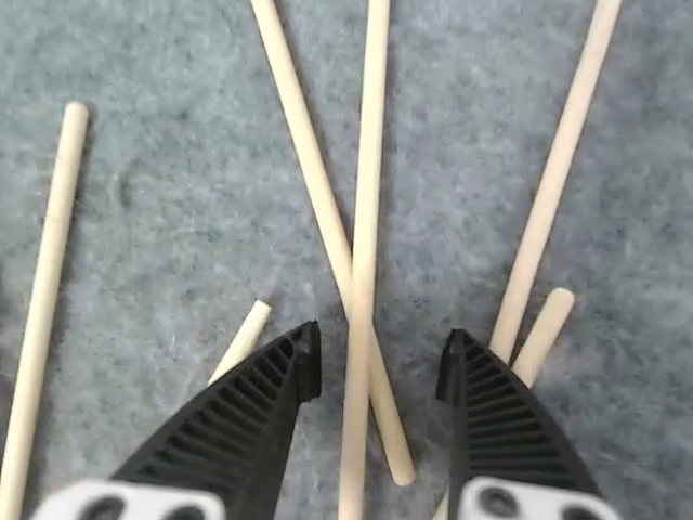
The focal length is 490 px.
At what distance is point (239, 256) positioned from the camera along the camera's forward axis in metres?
0.131

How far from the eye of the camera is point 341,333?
0.128 metres

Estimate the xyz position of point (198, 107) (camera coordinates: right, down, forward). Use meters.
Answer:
(-0.043, -0.042, 0.134)

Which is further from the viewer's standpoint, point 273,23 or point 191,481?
point 273,23

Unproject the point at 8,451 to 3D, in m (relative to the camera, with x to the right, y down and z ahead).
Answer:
(-0.089, 0.048, 0.123)

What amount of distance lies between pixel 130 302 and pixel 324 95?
76mm

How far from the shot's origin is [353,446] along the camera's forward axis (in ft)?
0.397

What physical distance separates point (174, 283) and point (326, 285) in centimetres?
4.1

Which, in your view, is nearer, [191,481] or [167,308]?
[191,481]

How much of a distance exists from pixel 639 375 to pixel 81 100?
0.165 metres

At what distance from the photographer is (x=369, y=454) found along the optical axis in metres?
0.125

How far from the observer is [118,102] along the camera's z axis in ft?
0.442

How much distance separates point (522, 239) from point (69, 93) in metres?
0.128

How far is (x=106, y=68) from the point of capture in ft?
0.441

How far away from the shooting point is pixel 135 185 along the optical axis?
0.133 m

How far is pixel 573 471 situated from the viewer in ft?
0.278

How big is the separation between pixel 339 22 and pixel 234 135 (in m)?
0.042

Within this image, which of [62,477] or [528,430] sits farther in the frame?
[62,477]

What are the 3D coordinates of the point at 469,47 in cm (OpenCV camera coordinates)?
(3.0, -5.8, 13.3)

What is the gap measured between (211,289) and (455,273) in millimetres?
65

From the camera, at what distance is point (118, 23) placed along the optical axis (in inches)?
5.28
